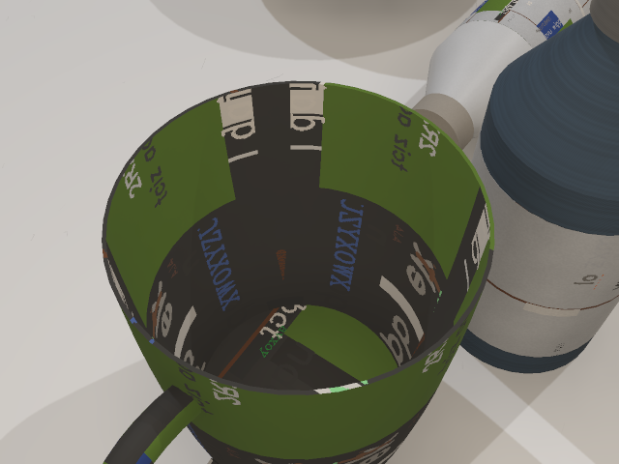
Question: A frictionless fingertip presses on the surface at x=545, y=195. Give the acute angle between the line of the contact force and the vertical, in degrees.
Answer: 90 deg.

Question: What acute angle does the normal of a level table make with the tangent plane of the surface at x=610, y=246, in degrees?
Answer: 0 deg.

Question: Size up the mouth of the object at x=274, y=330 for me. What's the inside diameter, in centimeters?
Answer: 10 centimeters.

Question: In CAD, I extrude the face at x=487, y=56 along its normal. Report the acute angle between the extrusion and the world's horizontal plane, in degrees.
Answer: 62 deg.

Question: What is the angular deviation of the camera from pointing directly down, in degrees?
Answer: 36 deg.

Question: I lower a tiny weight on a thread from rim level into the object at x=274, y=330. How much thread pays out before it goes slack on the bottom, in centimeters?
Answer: 11 centimeters.

